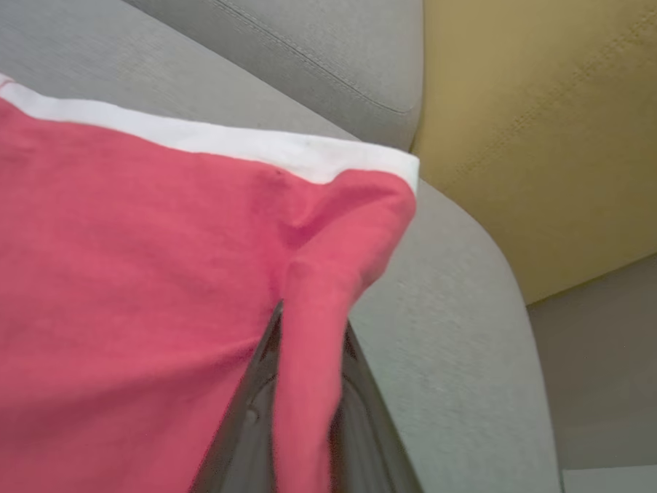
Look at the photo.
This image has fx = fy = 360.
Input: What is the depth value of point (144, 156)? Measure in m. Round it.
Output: 0.17
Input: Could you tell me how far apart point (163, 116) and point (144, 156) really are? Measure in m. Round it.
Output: 0.04
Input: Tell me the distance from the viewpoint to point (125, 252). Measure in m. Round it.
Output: 0.14
